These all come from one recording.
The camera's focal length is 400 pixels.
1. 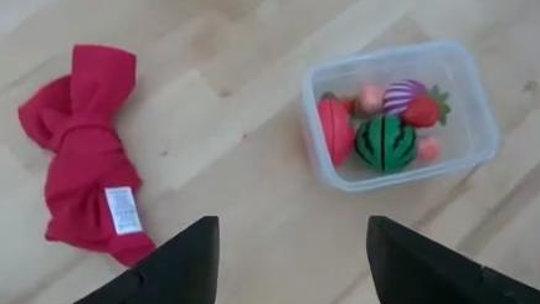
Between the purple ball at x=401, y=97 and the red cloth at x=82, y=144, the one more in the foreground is the red cloth.
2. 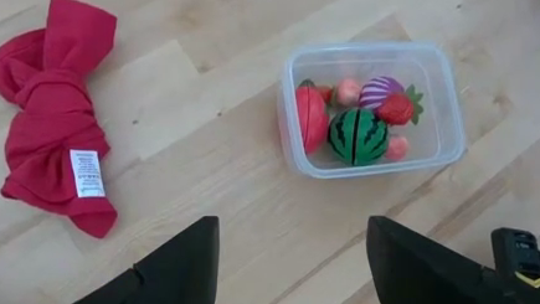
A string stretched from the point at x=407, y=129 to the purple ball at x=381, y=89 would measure 6.0 cm.
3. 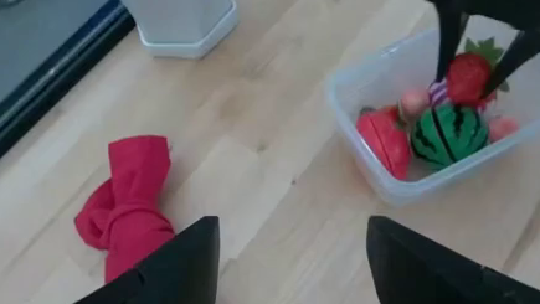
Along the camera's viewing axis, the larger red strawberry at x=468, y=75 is 30.7 cm out.
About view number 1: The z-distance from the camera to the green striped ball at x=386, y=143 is 38.4 cm.
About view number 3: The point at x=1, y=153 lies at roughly 45.6 cm from the camera.
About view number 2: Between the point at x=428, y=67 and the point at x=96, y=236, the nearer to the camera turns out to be the point at x=96, y=236.
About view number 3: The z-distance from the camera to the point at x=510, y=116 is 36.9 cm.
